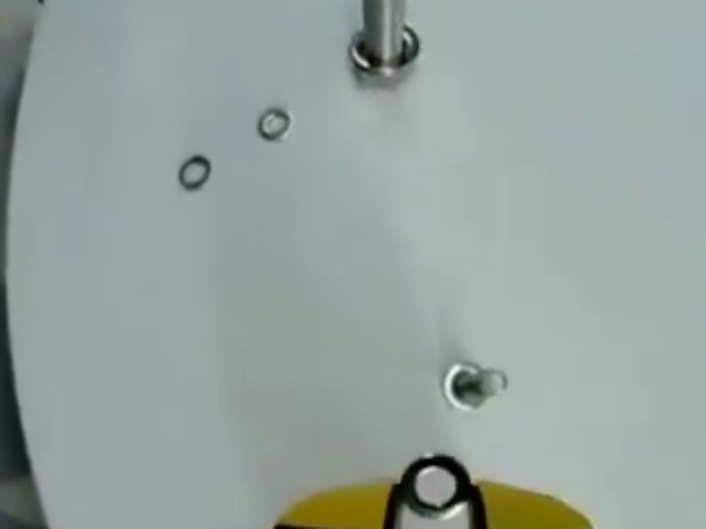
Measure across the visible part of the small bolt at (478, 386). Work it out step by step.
Actual size ≈ 2.8 cm
Edges: (442, 386), (505, 386)
Size in the image = 505 − 442 = 63 px
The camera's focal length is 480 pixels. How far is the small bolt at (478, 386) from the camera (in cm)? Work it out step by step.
Distance = focal length × actual size / size in the image = 480 × 2.8 / 63 = 21.3 cm
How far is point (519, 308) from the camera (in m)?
0.214
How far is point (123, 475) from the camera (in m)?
0.184
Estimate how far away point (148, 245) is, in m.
0.213
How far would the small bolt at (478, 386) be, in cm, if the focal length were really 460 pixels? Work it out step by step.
Distance = focal length × actual size / size in the image = 460 × 2.8 / 63 = 20.4 cm
